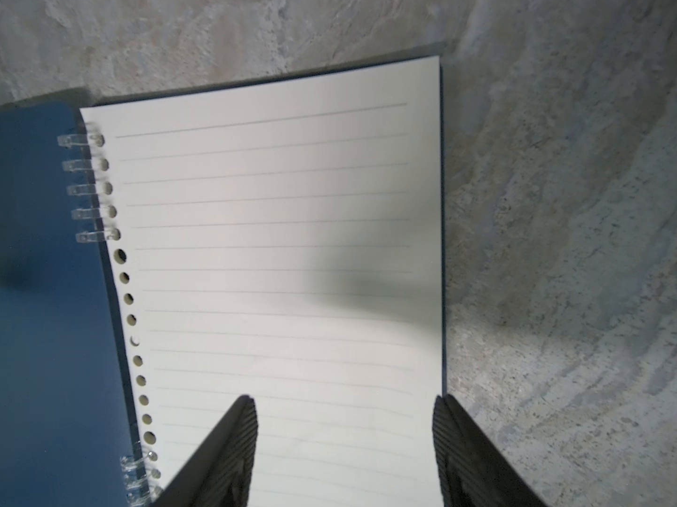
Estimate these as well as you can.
Q: Report the horizontal and vertical correction that brings the gripper in line with the white lined page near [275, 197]. Use metres.
A: 0.026 to the left, 0.042 up
Q: if the hand moves 0.15 m straight ahead, does it still fall short of the white lined page
True or false?
A: False.
